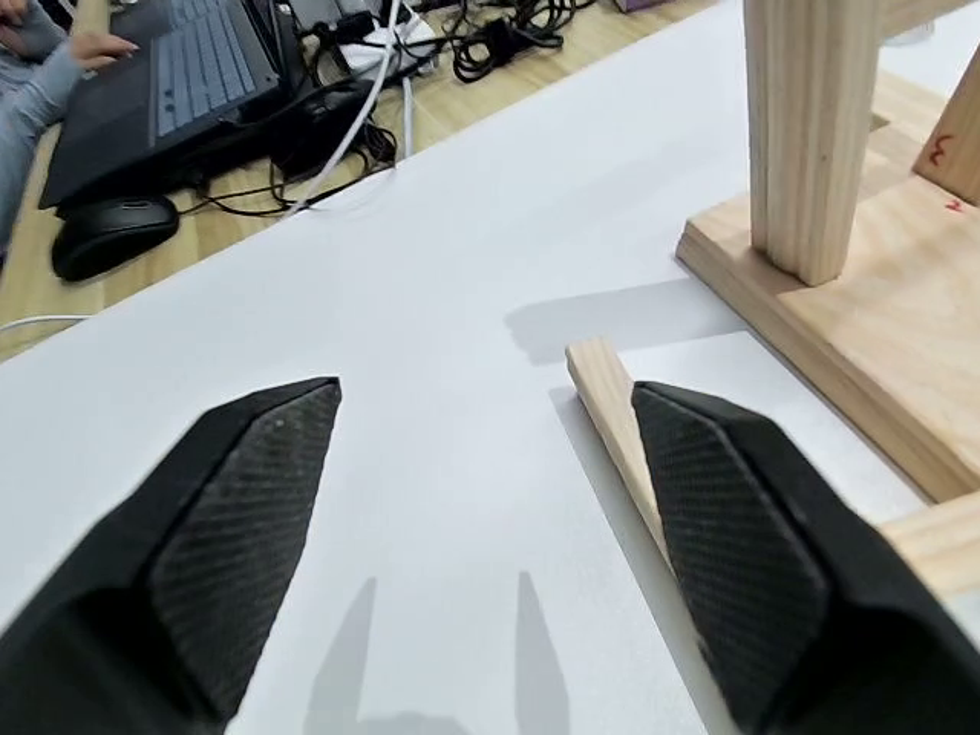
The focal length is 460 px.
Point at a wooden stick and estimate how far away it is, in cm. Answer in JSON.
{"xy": [812, 49], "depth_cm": 14.2}
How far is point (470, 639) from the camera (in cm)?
19.4
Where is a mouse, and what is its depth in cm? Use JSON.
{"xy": [103, 233], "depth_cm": 39.3}
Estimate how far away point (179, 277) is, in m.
0.370
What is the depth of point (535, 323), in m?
0.272
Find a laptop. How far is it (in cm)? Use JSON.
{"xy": [161, 103], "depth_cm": 48.8}
